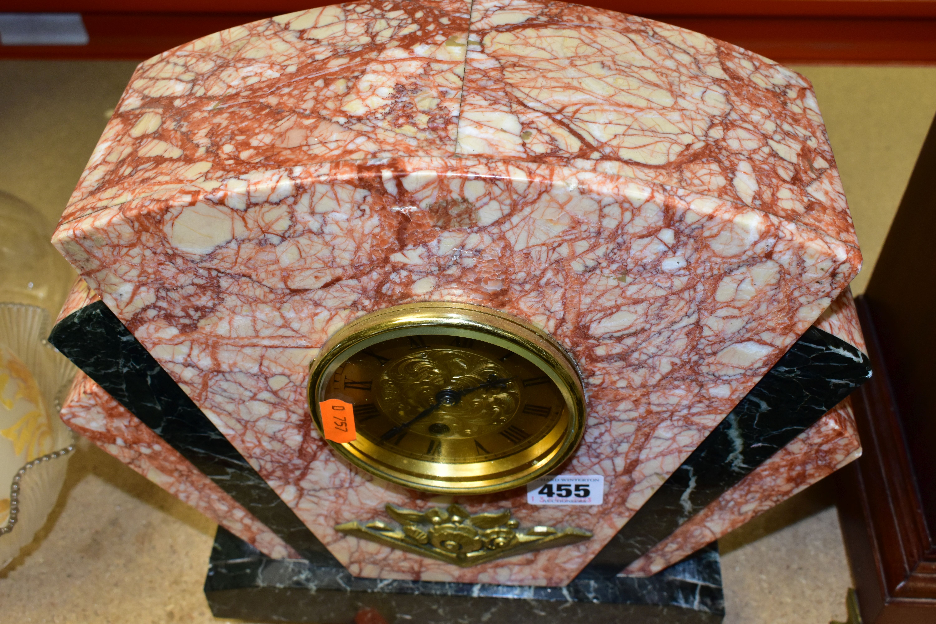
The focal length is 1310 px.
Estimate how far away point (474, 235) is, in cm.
54.3
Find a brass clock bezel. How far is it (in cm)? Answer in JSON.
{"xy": [460, 327], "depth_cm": 55.7}
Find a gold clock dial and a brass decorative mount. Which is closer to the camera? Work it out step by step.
Gold clock dial: at (451, 398), depth ≈ 61.1 cm
Brass decorative mount: at (460, 534), depth ≈ 69.5 cm
Depths: 61.1 < 69.5
Closer: gold clock dial
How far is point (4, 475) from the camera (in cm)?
71.3
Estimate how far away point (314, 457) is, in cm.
66.1
